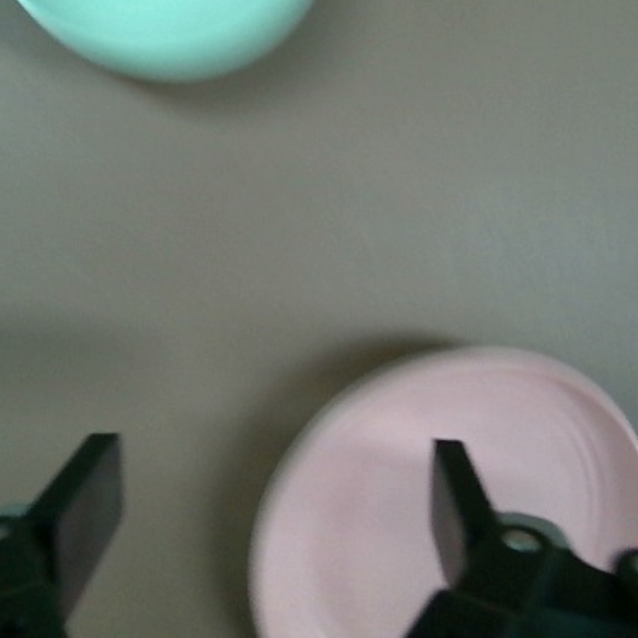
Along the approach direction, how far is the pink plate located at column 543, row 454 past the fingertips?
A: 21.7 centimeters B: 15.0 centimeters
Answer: B: 15.0 centimeters
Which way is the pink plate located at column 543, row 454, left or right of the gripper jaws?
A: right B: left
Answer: A: right
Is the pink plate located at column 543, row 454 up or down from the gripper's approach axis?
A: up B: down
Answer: B: down
